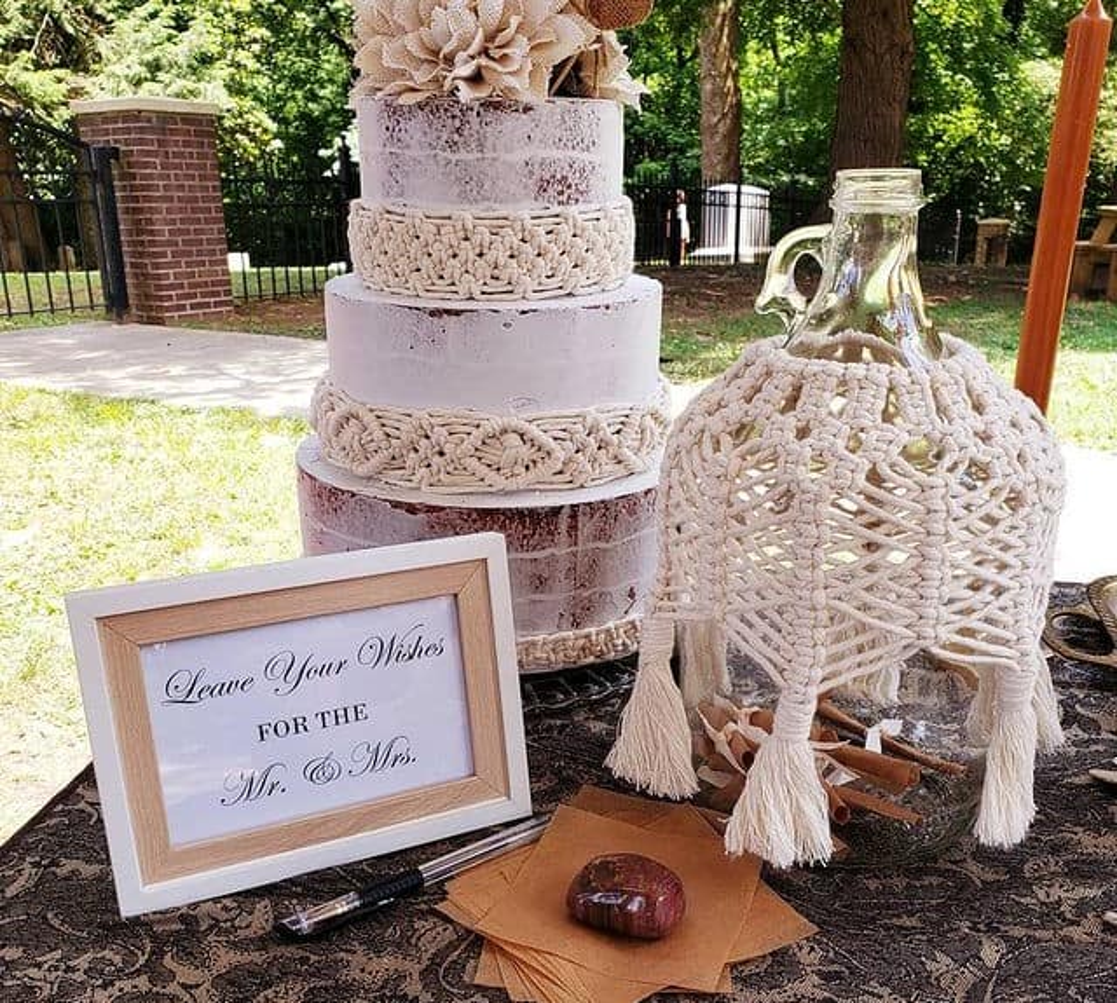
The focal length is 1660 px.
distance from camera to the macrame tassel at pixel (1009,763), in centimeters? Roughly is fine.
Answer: 74 cm
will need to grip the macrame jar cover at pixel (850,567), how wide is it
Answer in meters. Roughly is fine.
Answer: 0.18 m
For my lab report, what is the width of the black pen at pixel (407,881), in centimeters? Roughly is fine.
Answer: 1 cm
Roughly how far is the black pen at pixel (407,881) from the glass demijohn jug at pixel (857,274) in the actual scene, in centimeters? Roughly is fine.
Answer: 34 cm
